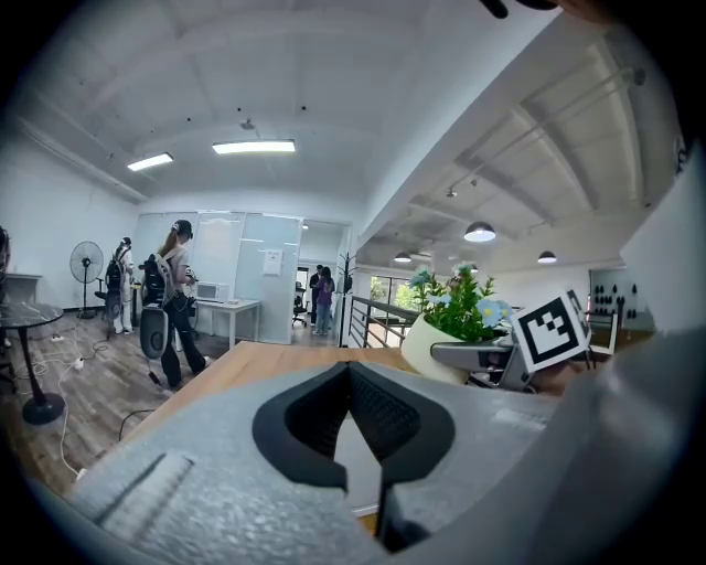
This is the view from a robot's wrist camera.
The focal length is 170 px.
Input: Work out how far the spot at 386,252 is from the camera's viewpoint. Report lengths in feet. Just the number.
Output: 19.6
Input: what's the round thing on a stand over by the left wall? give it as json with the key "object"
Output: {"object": "standing fan"}
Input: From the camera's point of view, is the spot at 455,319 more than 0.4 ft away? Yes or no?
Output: Yes
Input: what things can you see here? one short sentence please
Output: there's a gripper, a potted plant with flowers, a black and white marker, a round table, a fan, a white desk, some people and ceiling lights.
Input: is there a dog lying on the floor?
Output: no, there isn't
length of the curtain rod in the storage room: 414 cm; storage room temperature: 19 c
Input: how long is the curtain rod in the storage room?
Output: 414 cm
